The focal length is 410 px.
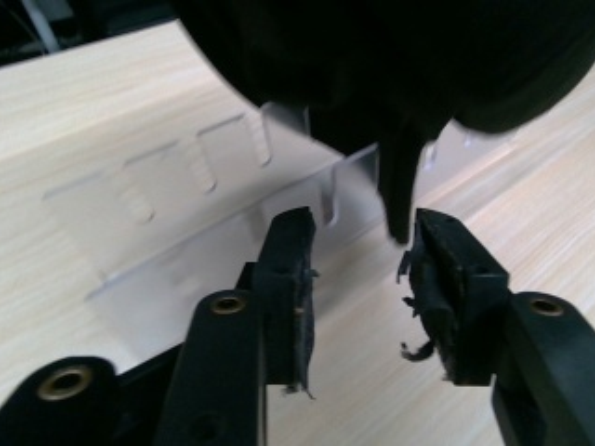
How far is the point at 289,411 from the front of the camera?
7.31 inches

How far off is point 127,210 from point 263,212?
0.083m

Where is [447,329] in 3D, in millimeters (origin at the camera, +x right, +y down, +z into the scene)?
(30, 22, 79)

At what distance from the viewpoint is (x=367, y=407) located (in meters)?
0.185

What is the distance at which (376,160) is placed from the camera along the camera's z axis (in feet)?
0.668

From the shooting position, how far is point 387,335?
8.14 inches

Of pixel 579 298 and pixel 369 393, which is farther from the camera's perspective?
pixel 579 298

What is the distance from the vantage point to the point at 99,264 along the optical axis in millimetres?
229

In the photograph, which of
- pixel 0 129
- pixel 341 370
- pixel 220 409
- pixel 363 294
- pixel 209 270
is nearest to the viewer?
pixel 220 409

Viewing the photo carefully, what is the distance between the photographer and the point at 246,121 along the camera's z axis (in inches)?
8.97

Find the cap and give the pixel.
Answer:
(400, 56)

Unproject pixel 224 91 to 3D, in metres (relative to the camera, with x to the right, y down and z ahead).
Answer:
(-0.065, -0.117, 0.367)

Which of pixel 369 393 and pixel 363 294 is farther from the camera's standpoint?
pixel 363 294

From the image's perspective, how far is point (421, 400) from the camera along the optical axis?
0.606 feet

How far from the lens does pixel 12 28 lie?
5.124 feet

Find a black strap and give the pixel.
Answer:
[398,192]

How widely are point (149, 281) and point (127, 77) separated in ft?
0.994

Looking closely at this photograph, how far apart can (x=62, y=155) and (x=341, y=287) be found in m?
0.237

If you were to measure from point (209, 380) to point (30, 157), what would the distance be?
13.00 inches
